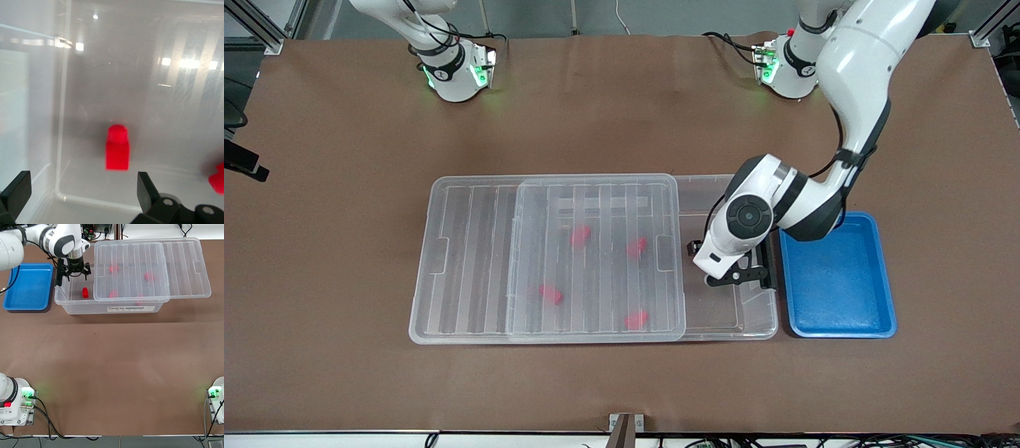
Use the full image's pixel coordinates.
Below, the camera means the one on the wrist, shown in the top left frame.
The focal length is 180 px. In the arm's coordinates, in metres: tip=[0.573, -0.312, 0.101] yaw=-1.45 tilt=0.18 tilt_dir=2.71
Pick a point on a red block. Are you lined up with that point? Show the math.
Red block: at (118, 149)
Spot straight below the gripper: (95, 138)
Gap right in the picture ≈ 0.032 m
Gap up in the picture ≈ 0.001 m
Picture right, in the arm's axes = (cos(yaw), sin(yaw)) = (cos(-1.45), sin(-1.45)) = (0.121, -0.993)
Picture up, in the arm's axes = (-sin(yaw), cos(yaw)) = (0.993, 0.121)
Move = gap right * picture right + gap up * picture up = 0.032 * (0.121, -0.993) + 0.001 * (0.993, 0.121) = (0.005, -0.032) m
Goal = tip + move = (0.573, -0.312) + (0.005, -0.032) = (0.578, -0.344) m
Distance to move = sqrt(0.005^2 + (-0.032)^2) = 0.032 m
Lined up (within 0.02 m)? 0.032 >= 0.02, so no
